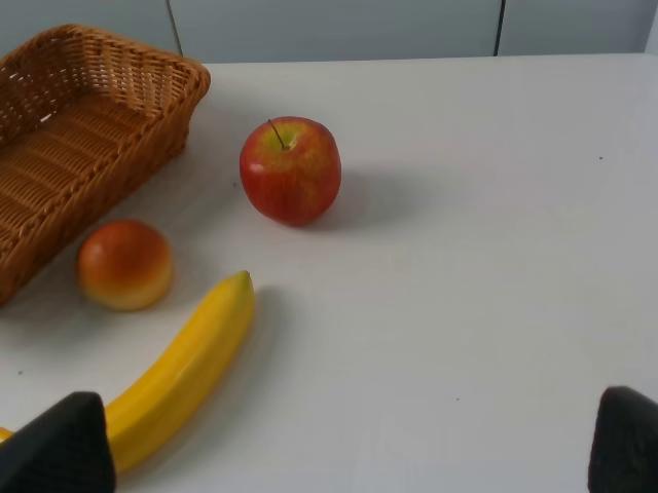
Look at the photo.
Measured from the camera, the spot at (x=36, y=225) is 44.2 cm away.
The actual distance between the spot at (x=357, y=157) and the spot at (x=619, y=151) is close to 22.7 cm.
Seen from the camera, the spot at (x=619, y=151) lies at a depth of 54.9 cm.
